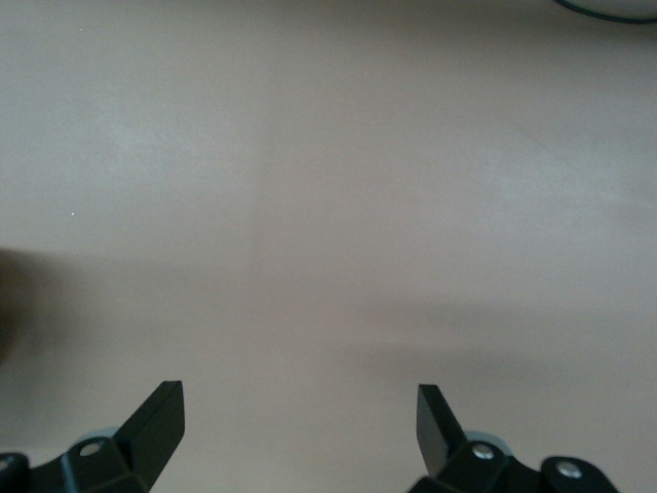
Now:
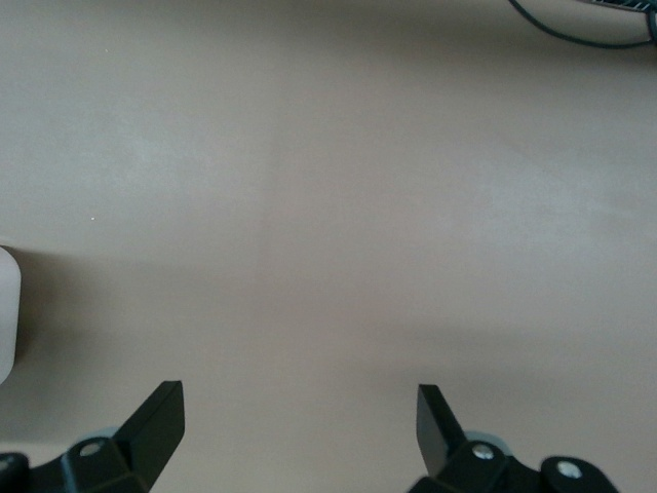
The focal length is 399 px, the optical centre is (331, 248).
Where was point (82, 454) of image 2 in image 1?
on the gripper
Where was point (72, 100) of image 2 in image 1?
[45, 84]
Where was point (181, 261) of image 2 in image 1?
[169, 258]
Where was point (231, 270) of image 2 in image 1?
[222, 267]
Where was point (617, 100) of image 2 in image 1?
[639, 80]
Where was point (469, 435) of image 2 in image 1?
on the gripper
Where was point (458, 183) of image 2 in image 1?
[464, 172]
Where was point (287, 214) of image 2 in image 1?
[282, 207]
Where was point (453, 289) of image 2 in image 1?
[458, 285]
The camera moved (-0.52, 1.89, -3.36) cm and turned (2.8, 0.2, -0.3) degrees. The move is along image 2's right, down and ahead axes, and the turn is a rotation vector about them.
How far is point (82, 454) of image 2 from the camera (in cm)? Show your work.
Match in image 1: it moves with the camera, so can't triangulate
Depth by eye ≈ 10.2 cm
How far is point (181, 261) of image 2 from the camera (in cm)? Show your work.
Match in image 1: (169, 258)
Lens distortion: small
With the camera's turn undone = (169, 258) rotated by (-2.8, -0.2, 0.3) degrees = (167, 277)
Disparity in y = 277 − 261 = 16 px
Pixels from centre = 277 − 248 = 29 px
Depth = (focal length × move down − pixels from centre × move ahead) / disparity = (399 × 1.89 − 29 × (-3.36)) / 16 = (754.11 − (-97.44)) / 16 = 851.55 / 16 = 53.2 cm
